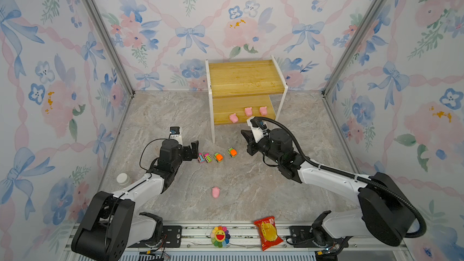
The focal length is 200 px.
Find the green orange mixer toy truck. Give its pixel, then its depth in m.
(219, 157), 0.930 m
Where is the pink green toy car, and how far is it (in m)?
(208, 159), 0.922 m
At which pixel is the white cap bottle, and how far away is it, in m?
(122, 178), 0.817 m
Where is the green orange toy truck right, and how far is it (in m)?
(232, 152), 0.948 m
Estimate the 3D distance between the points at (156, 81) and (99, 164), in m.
0.53
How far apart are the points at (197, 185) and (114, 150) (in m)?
0.48
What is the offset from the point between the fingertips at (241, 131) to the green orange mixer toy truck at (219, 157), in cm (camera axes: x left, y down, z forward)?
9.3, 12.7, 9.6
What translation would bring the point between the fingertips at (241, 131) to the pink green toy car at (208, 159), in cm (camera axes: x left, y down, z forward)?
13.9, 13.3, 8.8
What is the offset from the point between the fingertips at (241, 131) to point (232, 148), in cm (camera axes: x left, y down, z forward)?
2.8, 9.2, 14.1
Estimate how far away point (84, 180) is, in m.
0.83
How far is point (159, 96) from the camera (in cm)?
120.7
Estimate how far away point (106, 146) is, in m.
1.00
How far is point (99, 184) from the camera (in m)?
0.93
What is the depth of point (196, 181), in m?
0.89
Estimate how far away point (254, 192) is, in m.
0.86
